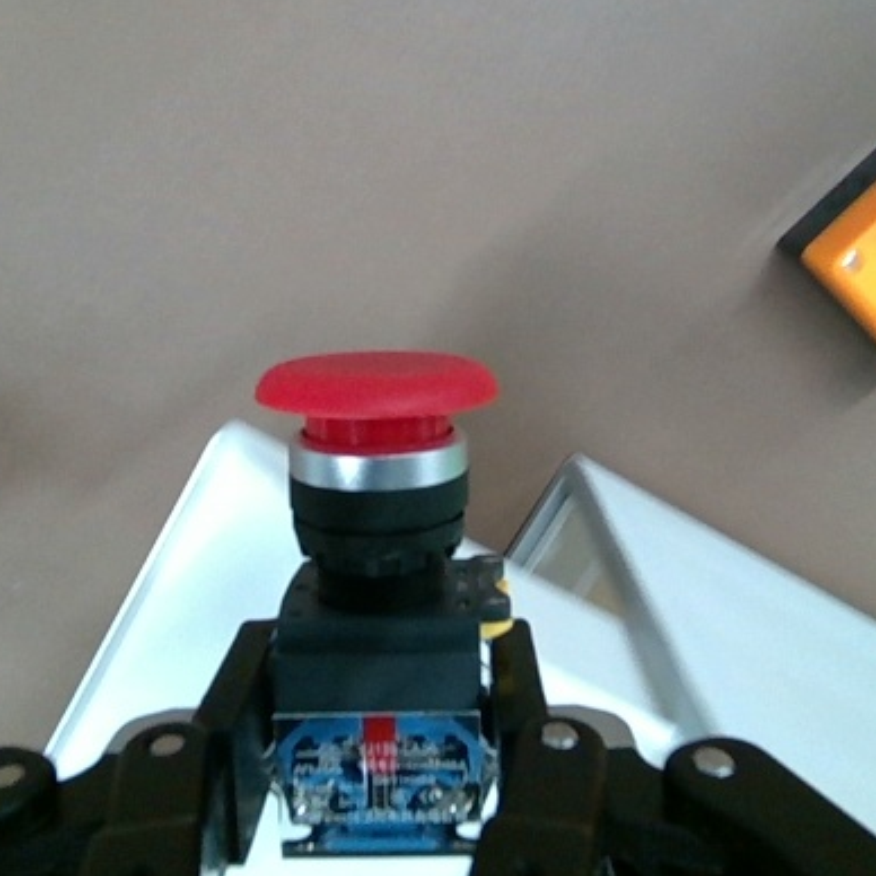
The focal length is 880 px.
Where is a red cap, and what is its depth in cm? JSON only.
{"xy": [369, 400], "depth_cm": 13.4}
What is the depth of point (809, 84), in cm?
39.1
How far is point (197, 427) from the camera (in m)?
0.433
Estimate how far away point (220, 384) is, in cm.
42.7
